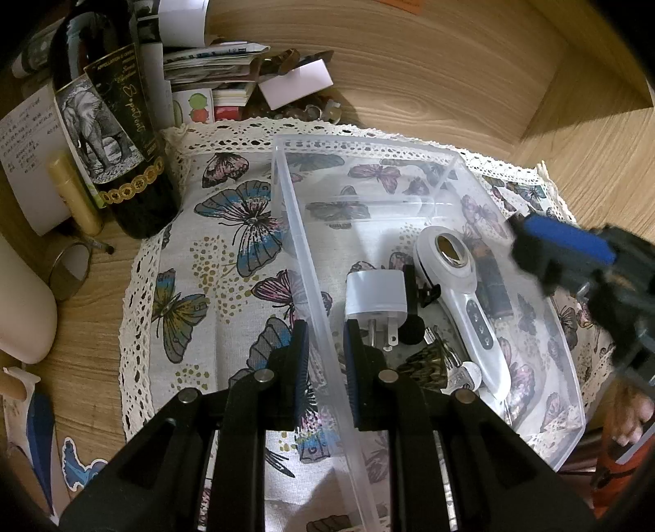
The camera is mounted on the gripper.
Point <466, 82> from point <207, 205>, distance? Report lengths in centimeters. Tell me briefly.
I'd say 40.7 centimetres.
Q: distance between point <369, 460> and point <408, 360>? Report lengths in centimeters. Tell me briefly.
7.1 centimetres or so.
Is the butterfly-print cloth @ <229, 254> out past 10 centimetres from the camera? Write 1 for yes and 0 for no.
1
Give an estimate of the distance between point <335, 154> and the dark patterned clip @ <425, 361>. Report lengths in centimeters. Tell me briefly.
Close to 15.4 centimetres.
